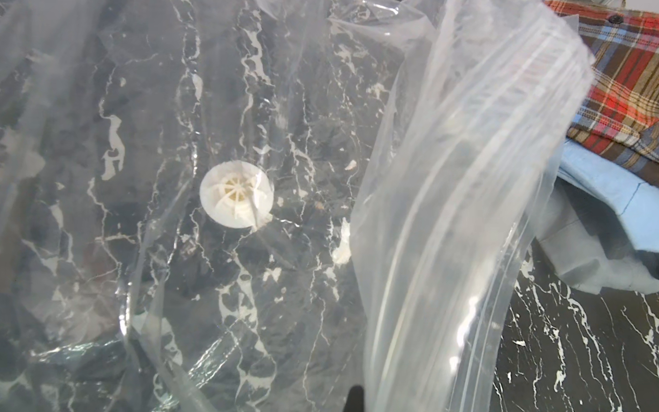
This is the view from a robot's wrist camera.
| the point at (566,324) observed depth | 30.6 cm |
| the point at (312,152) observed depth | 30.3 cm |
| the point at (339,265) observed depth | 26.8 cm |
| the point at (351,216) observed depth | 28.7 cm |
| the point at (237,85) observed depth | 31.3 cm |
